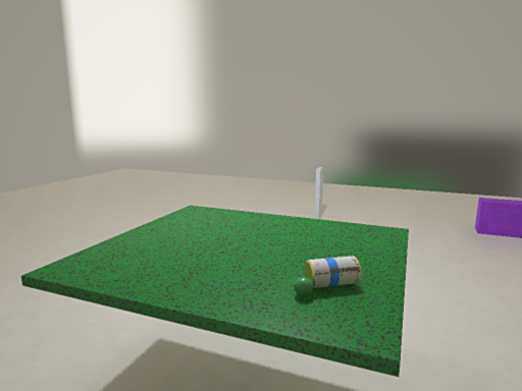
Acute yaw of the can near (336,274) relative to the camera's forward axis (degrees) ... 77
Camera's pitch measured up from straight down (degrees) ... 77
